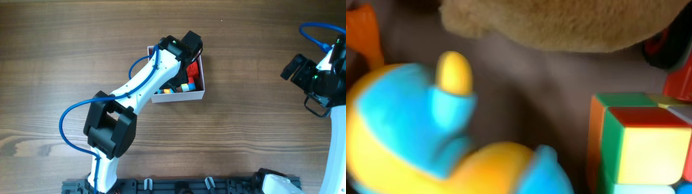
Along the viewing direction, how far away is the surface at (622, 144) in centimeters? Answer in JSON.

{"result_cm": 12.5}

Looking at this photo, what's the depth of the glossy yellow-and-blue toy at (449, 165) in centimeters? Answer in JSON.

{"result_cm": 10.3}

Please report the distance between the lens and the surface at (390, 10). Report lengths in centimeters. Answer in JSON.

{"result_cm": 15.4}

